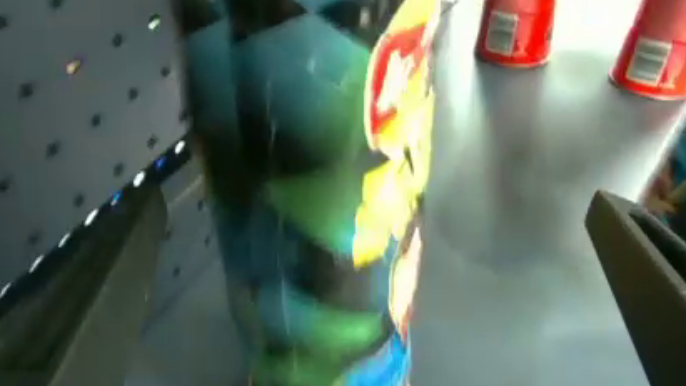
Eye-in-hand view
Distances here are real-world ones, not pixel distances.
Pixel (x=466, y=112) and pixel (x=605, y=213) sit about 335 millimeters from each other.
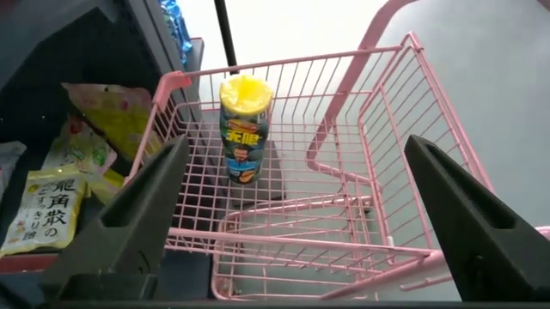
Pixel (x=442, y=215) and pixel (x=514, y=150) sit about 1617 millimeters from each other.
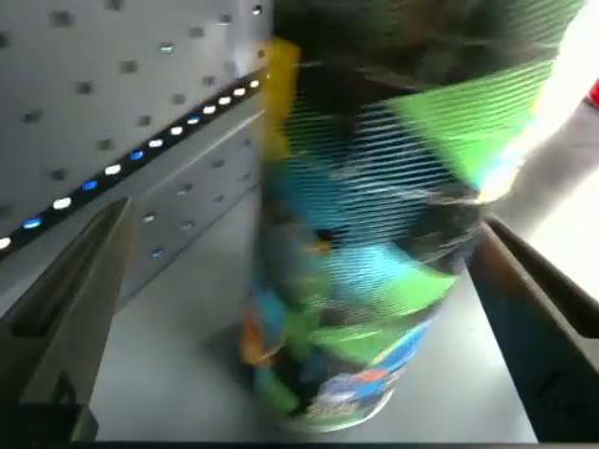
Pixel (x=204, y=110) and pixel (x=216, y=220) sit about 67 millimeters from each other.
